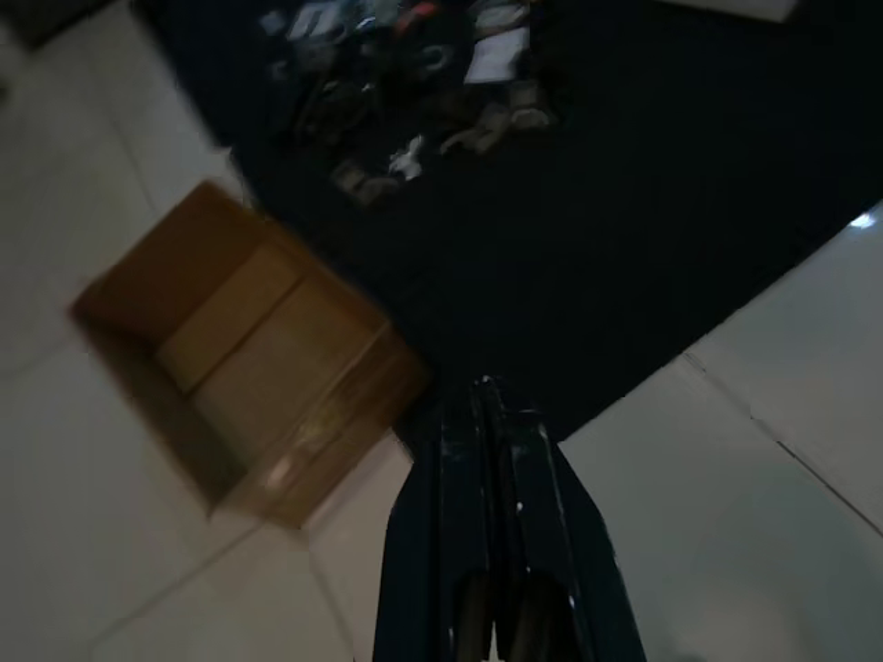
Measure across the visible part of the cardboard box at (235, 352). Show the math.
Physical size ≈ 44.3 cm
Edge pixels: (133, 250), (350, 467)
Apparent size = √((350 − 133)² + (467 − 250)²) = 307 px
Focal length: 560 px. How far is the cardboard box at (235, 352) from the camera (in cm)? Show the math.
Depth = focal length × physical size / apparent size = 560 × 44.3 / 307 = 80.8 cm
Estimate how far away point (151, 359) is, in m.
0.888
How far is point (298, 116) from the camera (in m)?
1.056
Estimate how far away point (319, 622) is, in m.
0.693
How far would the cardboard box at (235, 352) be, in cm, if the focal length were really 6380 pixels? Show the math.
Depth = focal length × physical size / apparent size = 6380 × 44.3 / 307 = 920.6 cm
